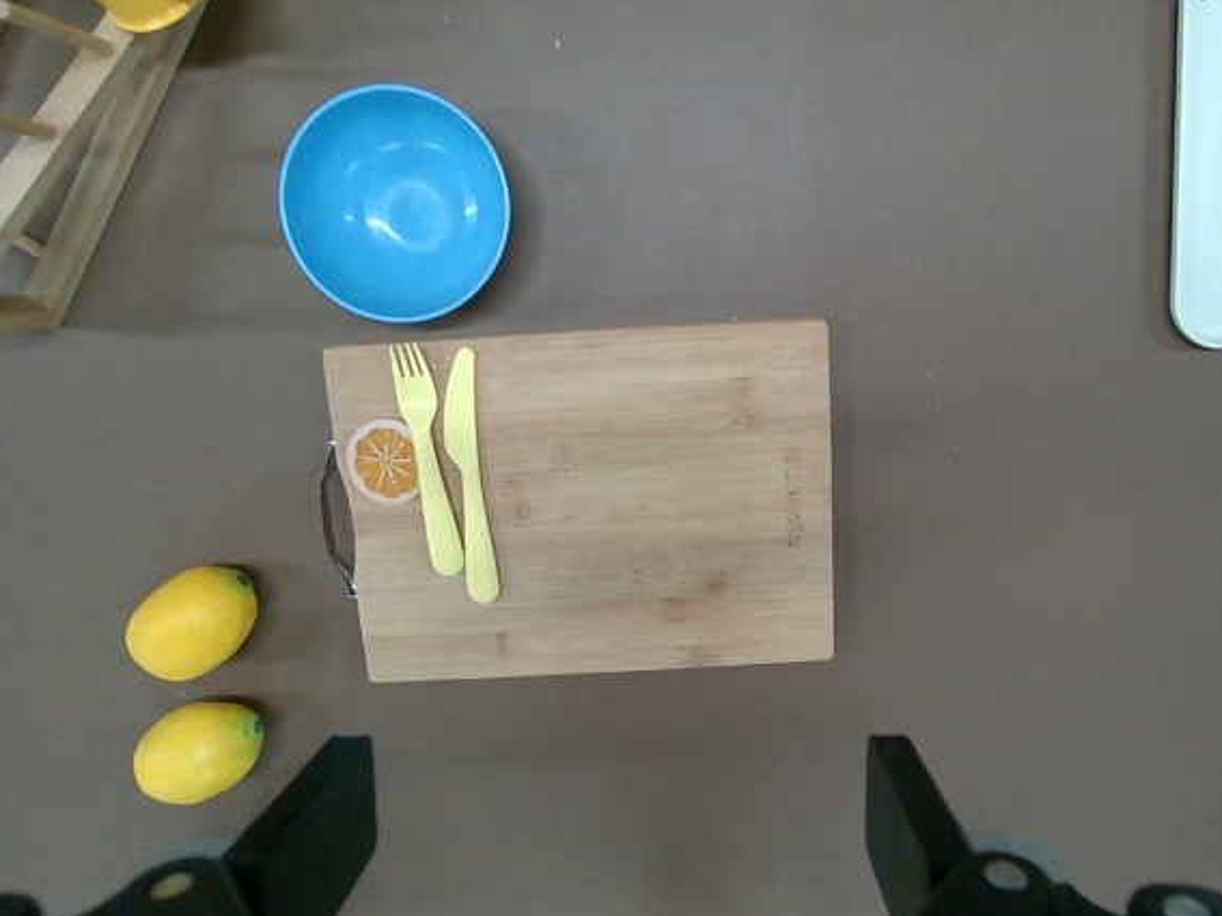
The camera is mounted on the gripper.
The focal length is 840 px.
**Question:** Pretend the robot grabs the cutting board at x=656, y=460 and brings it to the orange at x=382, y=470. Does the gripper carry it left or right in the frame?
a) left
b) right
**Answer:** a) left

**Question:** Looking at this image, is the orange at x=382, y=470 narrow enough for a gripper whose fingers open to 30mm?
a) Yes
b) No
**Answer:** b) No

